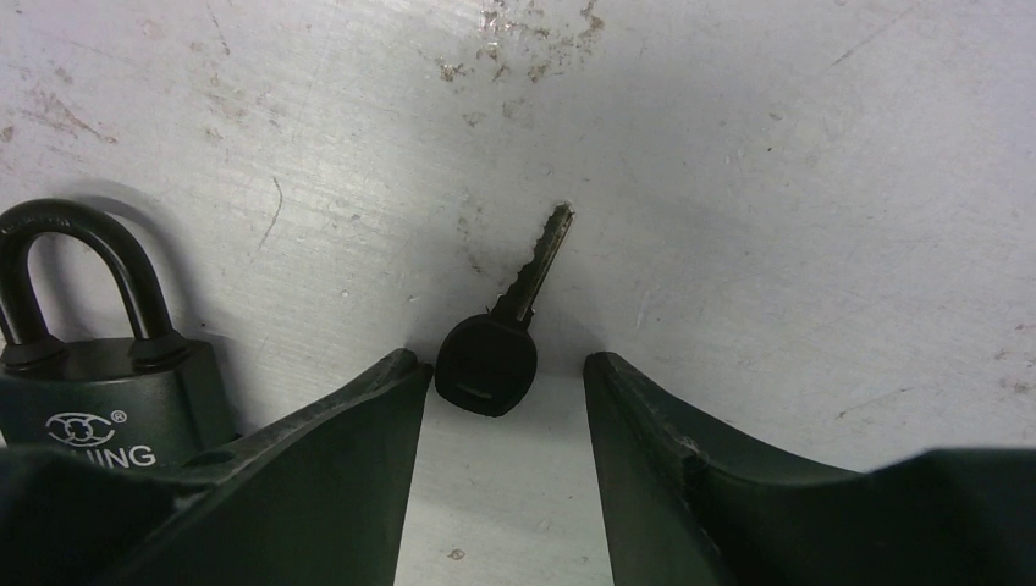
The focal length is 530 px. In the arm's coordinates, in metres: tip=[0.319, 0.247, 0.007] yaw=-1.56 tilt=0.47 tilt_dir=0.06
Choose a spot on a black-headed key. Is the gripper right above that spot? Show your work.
Black-headed key: at (501, 343)
Spot straight below the gripper: (503, 357)
Gap right in the picture: about -0.001 m
Gap up in the picture: about 0.008 m
Picture right, in the arm's axes = (cos(yaw), sin(yaw)) = (cos(-1.56), sin(-1.56)) = (0.011, -1.000)
Picture up, in the arm's axes = (-sin(yaw), cos(yaw)) = (1.000, 0.011)
Move = gap right * picture right + gap up * picture up = -0.001 * (0.011, -1.000) + 0.008 * (1.000, 0.011) = (0.008, 0.001) m
Target = tip + move = (0.319, 0.247) + (0.008, 0.001) = (0.327, 0.248) m
Distance to move = sqrt(0.008^2 + 0.001^2) = 0.008 m
Lined up (within 0.02 m)? 0.008 < 0.02, so yes
